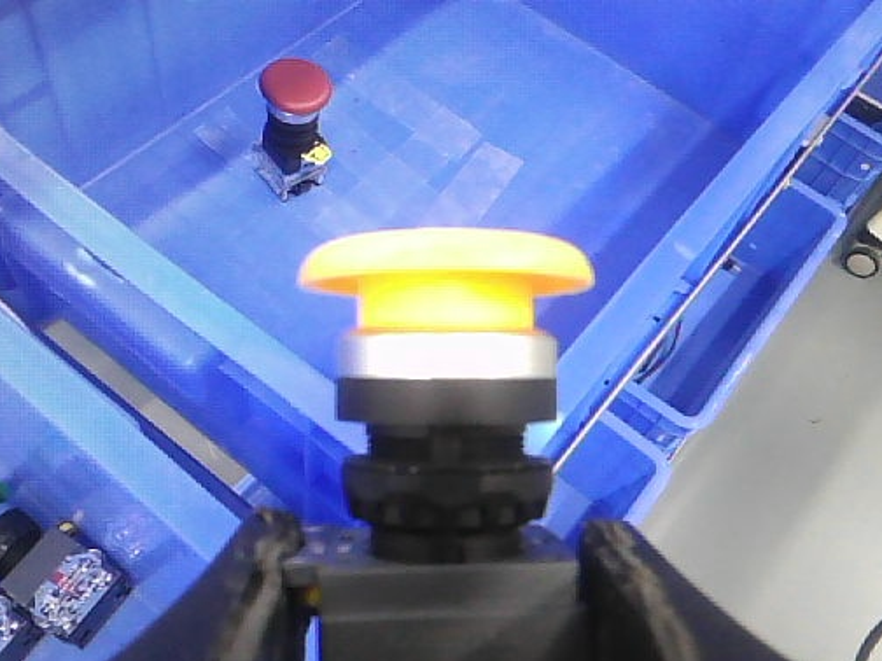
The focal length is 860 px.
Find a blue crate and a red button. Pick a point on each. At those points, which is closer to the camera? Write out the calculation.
Blue crate: at (618, 126), depth ≈ 59.2 cm
Red button: at (296, 86), depth ≈ 46.7 cm
Compare the depths: 46.7 < 59.2
Answer: red button
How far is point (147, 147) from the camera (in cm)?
50.6
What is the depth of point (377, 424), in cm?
9.0
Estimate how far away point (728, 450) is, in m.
1.365
